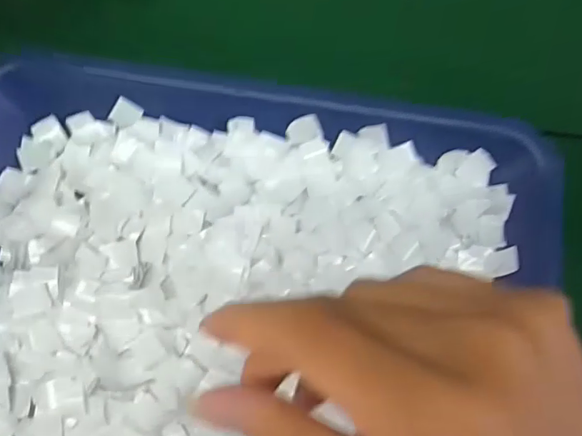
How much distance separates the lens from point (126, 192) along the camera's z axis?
29.1 centimetres

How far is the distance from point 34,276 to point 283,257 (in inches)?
5.41

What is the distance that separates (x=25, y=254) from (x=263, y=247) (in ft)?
0.439

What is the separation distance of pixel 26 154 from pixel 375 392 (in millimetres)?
271

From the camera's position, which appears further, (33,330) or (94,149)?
(94,149)

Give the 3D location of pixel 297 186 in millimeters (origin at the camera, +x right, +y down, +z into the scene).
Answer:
(3, -17, 299)

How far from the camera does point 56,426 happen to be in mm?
258

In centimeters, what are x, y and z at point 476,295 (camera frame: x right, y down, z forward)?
(5.4, 2.3, 15.0)

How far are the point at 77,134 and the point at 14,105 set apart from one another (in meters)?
0.036

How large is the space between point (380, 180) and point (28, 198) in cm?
20.6

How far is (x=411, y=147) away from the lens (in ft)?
1.015

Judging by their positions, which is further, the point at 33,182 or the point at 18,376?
the point at 33,182

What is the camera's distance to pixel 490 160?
12.35 inches

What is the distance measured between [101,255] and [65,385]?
0.073 m

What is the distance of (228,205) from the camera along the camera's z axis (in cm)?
29.2

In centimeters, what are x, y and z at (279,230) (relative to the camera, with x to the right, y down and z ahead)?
(-0.7, 0.8, 29.4)

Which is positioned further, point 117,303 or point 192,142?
point 192,142

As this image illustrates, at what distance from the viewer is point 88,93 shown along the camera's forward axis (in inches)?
12.63

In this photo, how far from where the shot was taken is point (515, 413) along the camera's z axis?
0.362ft

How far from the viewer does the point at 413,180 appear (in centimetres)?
31.2

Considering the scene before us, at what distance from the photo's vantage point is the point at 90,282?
27.0cm
